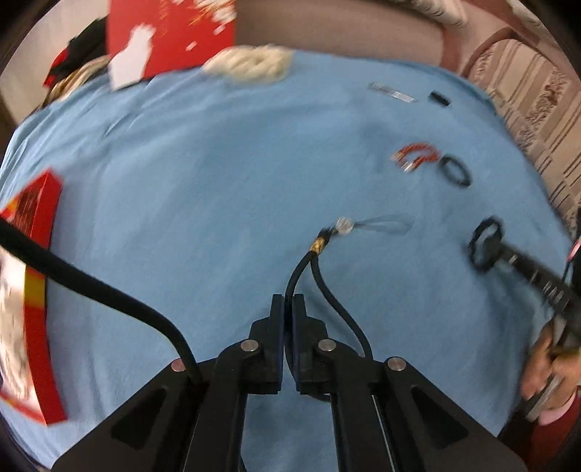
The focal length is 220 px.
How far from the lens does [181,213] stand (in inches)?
6.12

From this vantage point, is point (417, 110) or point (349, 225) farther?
point (417, 110)

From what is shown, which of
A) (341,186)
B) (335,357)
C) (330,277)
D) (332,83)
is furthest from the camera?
(332,83)

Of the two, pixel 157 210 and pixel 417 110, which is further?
pixel 417 110

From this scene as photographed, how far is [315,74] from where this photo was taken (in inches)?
10.38

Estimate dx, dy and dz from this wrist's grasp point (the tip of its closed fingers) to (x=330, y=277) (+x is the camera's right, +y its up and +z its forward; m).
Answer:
(0.028, 0.012, 0.016)

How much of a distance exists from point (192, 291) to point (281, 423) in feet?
0.336

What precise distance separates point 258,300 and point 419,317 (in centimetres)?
11.7

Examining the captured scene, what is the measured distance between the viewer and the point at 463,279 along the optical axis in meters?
0.152

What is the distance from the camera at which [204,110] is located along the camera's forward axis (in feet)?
0.667

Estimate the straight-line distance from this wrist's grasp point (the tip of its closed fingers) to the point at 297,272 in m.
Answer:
0.021

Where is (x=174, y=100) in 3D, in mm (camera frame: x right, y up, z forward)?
(-149, 185, 218)

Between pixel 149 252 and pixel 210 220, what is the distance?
0.172ft

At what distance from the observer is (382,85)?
275 millimetres

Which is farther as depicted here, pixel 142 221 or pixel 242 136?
pixel 242 136

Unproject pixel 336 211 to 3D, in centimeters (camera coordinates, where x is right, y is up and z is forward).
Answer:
(3.7, 2.4, 16.8)

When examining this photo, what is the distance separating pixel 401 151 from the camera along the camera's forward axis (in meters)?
0.206

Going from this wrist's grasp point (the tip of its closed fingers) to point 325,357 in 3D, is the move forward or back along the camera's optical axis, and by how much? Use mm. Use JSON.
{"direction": "back", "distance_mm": 61}

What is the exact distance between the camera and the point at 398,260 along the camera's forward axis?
156 mm

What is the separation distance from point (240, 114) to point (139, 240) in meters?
0.155

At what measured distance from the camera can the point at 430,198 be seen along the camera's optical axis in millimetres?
186

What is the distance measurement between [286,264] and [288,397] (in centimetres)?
8.7

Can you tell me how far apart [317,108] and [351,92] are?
0.082m

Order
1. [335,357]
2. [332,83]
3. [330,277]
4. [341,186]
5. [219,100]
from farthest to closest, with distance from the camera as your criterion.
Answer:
[332,83], [219,100], [341,186], [330,277], [335,357]

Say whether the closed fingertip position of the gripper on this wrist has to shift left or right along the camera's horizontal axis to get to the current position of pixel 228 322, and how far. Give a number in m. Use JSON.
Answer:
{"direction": "left", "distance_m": 0.037}

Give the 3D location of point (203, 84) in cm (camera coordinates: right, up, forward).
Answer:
(-11.8, 21.7, 23.3)

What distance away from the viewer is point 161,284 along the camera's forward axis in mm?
134
